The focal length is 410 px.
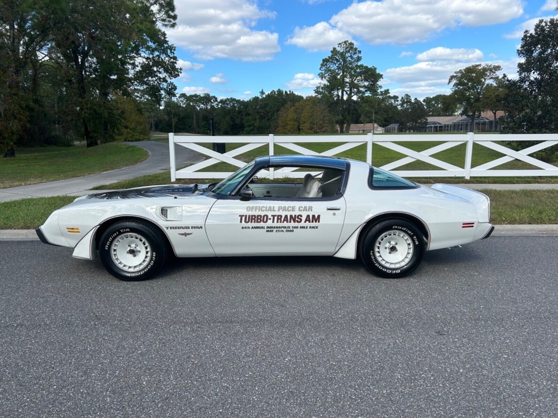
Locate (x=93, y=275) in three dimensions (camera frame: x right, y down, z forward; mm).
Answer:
(-2196, 782, 4805)

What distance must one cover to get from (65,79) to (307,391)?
36122mm

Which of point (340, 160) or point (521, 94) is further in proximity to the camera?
point (521, 94)

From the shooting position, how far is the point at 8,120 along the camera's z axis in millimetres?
24844

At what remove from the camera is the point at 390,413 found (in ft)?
7.93

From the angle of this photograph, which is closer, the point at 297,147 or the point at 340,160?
the point at 340,160

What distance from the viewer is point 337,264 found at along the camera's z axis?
518 cm

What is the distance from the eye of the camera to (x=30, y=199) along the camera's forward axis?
944 cm

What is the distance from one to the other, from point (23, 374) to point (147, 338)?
86 cm

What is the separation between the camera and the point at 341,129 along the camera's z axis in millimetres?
77688

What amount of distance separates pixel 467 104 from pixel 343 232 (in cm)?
7154

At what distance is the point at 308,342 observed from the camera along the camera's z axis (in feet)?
10.6

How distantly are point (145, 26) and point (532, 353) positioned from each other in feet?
115

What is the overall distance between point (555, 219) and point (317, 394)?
647 centimetres

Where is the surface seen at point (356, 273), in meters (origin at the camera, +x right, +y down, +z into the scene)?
(0.92, 0.77, 4.83)

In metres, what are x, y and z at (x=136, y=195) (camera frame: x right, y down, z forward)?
(-1.70, -0.16, 4.84)

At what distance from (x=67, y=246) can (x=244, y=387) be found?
3005mm

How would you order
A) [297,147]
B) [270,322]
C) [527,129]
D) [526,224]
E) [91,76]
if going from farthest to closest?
[91,76] > [527,129] > [297,147] > [526,224] > [270,322]

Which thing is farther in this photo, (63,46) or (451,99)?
(451,99)

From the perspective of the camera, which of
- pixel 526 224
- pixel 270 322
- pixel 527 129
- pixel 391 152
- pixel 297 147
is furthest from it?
pixel 391 152

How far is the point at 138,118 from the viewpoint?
60.1 meters

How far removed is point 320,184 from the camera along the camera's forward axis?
504cm

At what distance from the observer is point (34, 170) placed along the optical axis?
17.9 m
